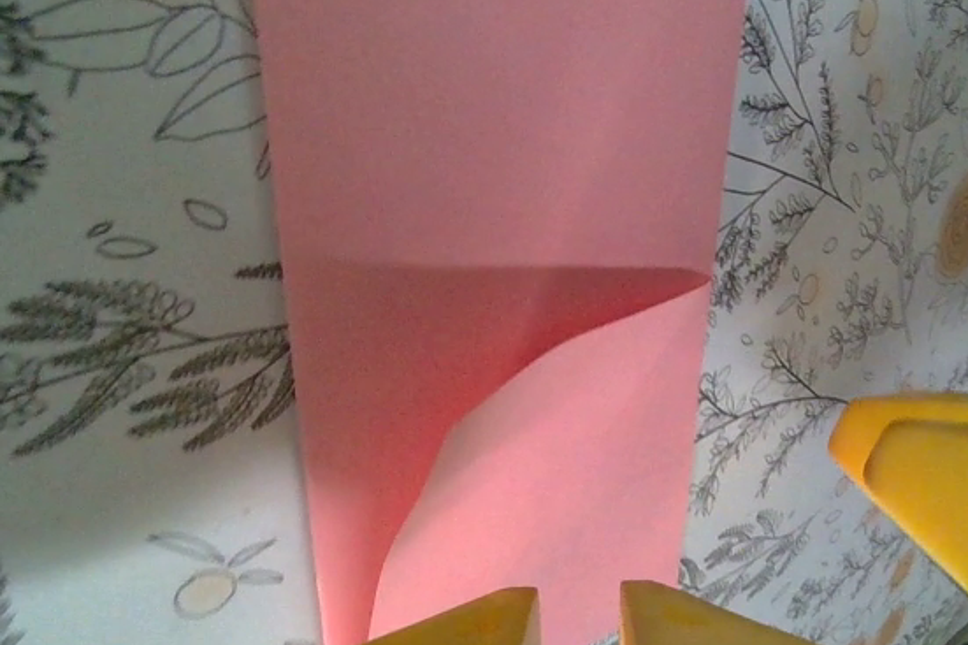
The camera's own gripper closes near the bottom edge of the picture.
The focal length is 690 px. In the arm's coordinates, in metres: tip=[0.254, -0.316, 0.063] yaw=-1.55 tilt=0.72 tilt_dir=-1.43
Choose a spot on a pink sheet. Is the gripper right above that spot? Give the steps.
Pink sheet: at (501, 115)
Spot straight below the gripper: (418, 490)
Error right in the picture: about 0.022 m
Error up in the picture: about 0.065 m
Picture right, in the arm's axes = (cos(yaw), sin(yaw)) = (cos(-1.55), sin(-1.55)) = (0.021, -1.000)
Picture up, in the arm's axes = (-sin(yaw), cos(yaw)) = (1.000, 0.021)
Move = error right * picture right + error up * picture up = 0.022 * (0.021, -1.000) + 0.065 * (1.000, 0.021) = (0.065, -0.021) m
Goal = tip + move = (0.254, -0.316) + (0.065, -0.021) = (0.319, -0.337) m
Length of the move = sqrt(0.065^2 + (-0.021)^2) = 0.068 m
Lined up (within 0.02 m)? 0.068 >= 0.02, so no
